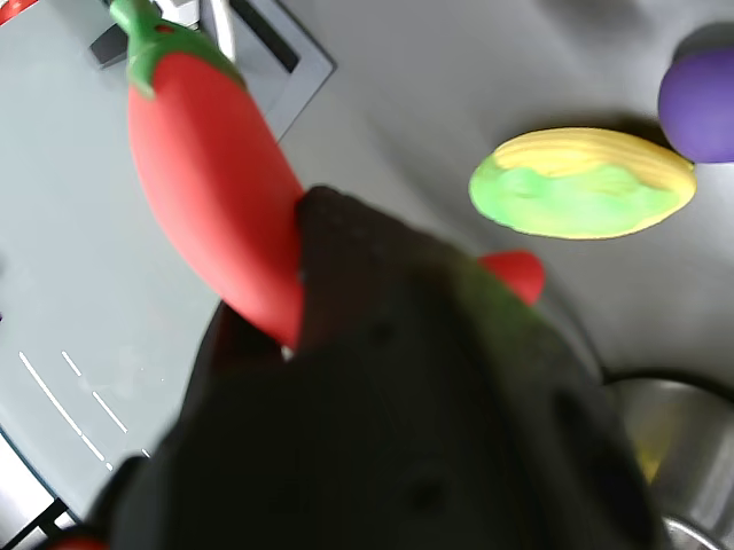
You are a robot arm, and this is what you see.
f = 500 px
depth check: the point at x=672, y=233 beyond the point at x=420, y=73?
Options: Yes | No
Answer: No
Please identify which of the point at x=588, y=245 and the point at x=264, y=46 is nearest the camera.
Options: the point at x=588, y=245 | the point at x=264, y=46
Answer: the point at x=588, y=245
How far does the point at x=593, y=117 lie from the point of view of this shot?
Options: 7.7 inches | 35.3 inches | 3.6 inches | 16.5 inches
Answer: 7.7 inches
What's the distance from my viewpoint to the point at x=598, y=352?
Options: 7.3 inches | 4.5 inches | 18.8 inches | 11.7 inches
Answer: 11.7 inches
The point at x=731, y=312 — depth?
Options: 15.3 inches | 3.8 inches | 7.6 inches
Answer: 7.6 inches
how far the point at x=264, y=46 from the point at x=672, y=233
Options: 11.8 inches | 25.9 inches
Answer: 11.8 inches
